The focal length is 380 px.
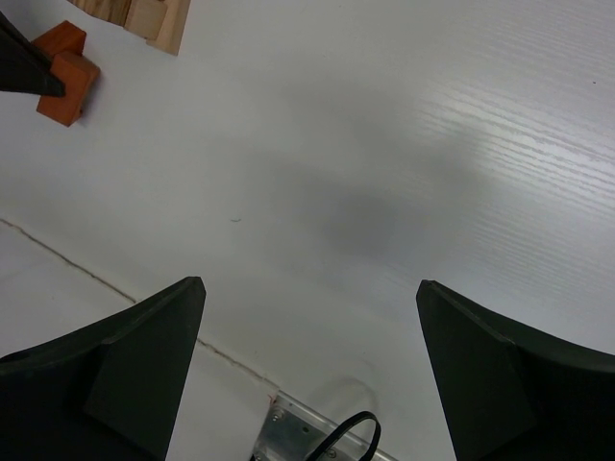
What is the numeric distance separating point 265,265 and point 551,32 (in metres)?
0.274

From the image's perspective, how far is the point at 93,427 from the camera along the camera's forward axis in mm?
76

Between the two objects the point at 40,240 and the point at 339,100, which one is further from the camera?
the point at 40,240

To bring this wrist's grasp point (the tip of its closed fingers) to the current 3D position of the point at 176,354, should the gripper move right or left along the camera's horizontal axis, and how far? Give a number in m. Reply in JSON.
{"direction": "left", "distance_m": 0.041}

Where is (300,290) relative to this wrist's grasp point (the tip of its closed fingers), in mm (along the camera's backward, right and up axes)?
(-193, -10, -28)

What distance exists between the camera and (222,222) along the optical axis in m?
0.355

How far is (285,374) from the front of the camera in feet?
1.210

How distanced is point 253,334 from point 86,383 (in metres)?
0.306

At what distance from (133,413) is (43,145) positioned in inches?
17.15

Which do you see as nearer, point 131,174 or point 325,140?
point 325,140

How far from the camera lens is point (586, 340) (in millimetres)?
269

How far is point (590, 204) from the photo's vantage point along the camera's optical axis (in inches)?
9.85

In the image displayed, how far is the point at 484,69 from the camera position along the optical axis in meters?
0.254

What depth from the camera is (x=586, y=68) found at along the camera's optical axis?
0.771ft

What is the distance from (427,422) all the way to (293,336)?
0.139 meters

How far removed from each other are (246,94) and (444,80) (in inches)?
6.25

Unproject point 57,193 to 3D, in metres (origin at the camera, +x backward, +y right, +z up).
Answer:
(-0.424, -0.291, 0.047)

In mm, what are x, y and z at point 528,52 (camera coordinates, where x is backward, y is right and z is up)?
(-243, 140, 119)

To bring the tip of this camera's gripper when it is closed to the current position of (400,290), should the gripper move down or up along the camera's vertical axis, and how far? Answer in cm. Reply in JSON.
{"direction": "down", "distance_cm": 2.4}

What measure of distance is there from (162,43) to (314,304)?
26.2cm

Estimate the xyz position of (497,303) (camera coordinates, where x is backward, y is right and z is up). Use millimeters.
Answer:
(-285, 139, -52)

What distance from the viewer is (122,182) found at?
1.270ft

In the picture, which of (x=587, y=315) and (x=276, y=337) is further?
(x=276, y=337)

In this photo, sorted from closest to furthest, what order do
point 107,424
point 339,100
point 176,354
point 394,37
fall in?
point 107,424, point 176,354, point 394,37, point 339,100

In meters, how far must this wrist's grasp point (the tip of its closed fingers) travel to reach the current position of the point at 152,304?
0.059

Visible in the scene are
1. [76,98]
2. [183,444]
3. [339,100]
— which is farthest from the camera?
[183,444]

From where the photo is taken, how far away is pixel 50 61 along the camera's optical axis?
1.125 ft
